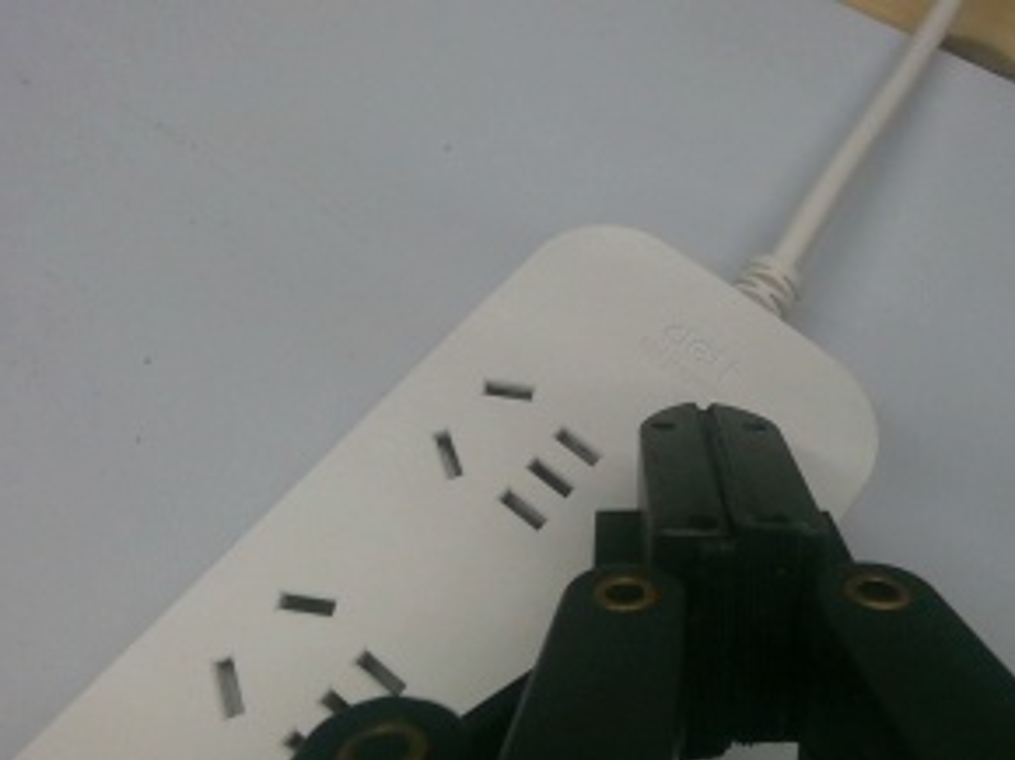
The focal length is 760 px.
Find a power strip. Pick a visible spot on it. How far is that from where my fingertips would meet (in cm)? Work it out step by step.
Where the fingertips would meet: pixel (678, 478), depth ≈ 11.2 cm
Power strip: pixel (386, 590), depth ≈ 10.6 cm
Forward = object depth − fingertip depth = 10.6 − 11.2 = -0.6 cm
Right of the fingertips ≈ -4.1 cm
Down from the fingertips ≈ 1.5 cm
Total distance = √(forward² + right² + down²) = √((-0.6)² + (-4.1)² + 1.5²) = 4.4 cm
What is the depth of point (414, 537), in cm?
10.9
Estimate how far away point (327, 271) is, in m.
0.16
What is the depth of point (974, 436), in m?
0.16
